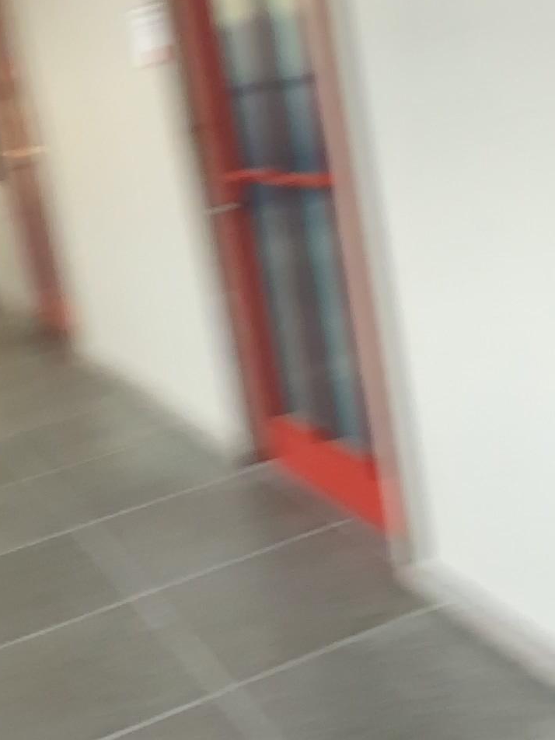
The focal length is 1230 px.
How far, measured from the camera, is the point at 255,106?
4.11 metres

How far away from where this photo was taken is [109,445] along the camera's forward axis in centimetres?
504

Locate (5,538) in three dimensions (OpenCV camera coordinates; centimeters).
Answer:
(-93, 57, 432)

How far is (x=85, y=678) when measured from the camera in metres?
3.27

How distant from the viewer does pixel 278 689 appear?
3.04m

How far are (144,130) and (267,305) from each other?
41.3 inches

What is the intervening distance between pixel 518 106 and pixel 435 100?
325 millimetres

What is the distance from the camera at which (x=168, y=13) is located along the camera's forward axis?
4.32 m

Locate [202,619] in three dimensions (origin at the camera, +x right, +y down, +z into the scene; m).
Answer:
(-0.20, 0.69, 3.47)

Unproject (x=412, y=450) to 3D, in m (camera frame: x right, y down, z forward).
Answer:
(0.36, 0.22, 3.33)

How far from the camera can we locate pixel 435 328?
3058mm

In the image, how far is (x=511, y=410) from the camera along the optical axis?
2.84 m

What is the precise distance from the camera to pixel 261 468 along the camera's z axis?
14.8ft

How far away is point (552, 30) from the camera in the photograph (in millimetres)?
2318
